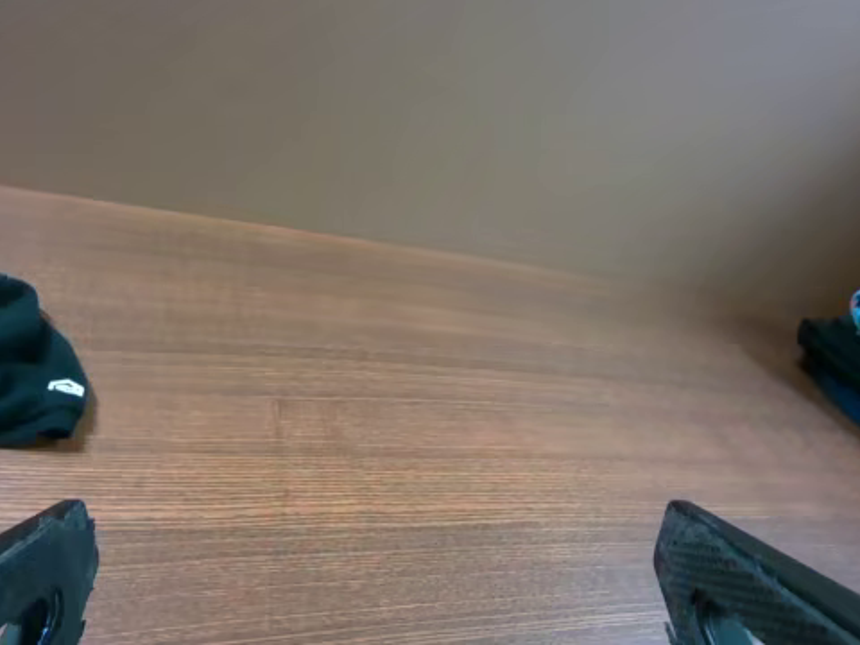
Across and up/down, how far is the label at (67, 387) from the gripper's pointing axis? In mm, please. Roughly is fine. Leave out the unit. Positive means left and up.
[+170, -96]
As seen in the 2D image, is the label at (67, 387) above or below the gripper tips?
above
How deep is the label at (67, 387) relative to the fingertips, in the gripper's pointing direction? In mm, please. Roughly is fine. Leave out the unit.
194
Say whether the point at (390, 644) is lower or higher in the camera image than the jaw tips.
lower
